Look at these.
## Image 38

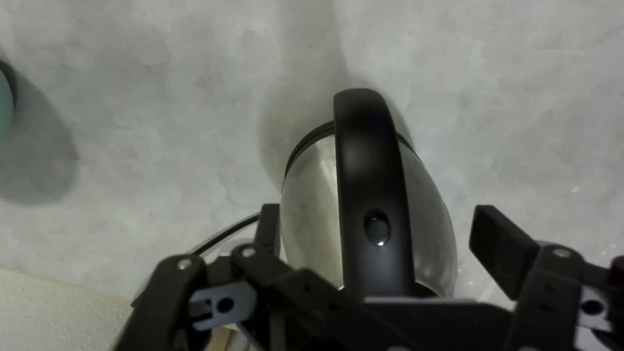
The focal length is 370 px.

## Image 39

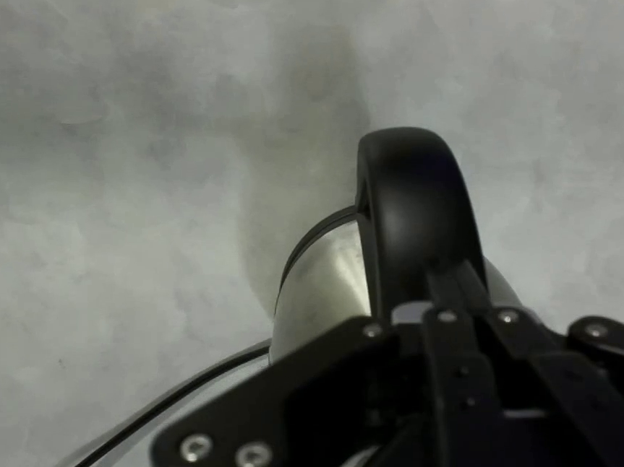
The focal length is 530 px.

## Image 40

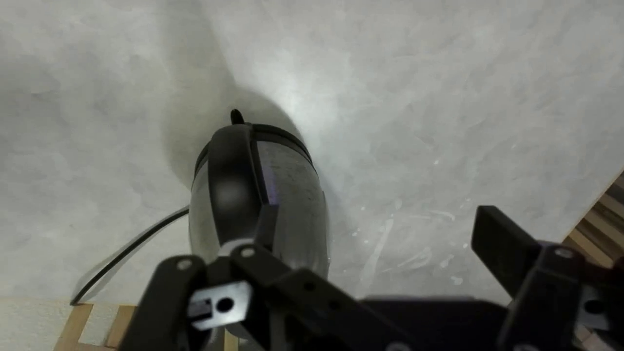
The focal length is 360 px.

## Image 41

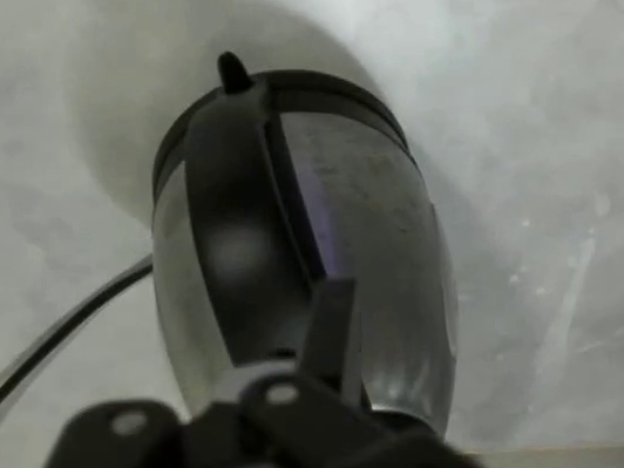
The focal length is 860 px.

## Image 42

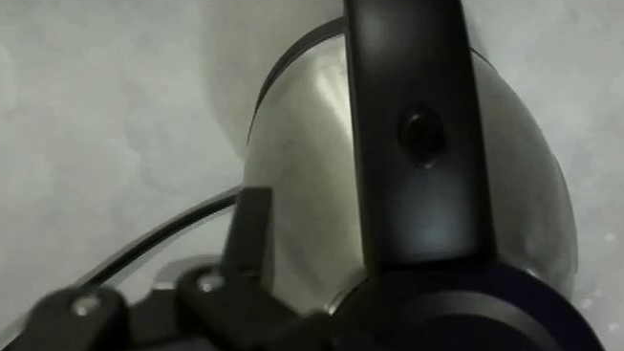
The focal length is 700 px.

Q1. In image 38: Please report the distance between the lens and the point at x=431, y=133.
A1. 411 mm

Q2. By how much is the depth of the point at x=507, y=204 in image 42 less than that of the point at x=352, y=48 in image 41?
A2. 256 mm

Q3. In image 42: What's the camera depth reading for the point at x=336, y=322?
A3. 98 mm

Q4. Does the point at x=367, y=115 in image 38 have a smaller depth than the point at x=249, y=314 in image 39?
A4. yes

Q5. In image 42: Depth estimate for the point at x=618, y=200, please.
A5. 458 mm

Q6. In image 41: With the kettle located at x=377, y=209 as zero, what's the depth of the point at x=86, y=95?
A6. 87 mm

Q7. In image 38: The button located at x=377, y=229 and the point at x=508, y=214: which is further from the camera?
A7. the point at x=508, y=214

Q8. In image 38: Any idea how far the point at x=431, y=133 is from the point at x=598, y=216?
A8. 239 mm

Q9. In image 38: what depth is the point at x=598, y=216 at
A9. 449 mm

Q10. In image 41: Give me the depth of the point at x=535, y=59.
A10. 508 mm

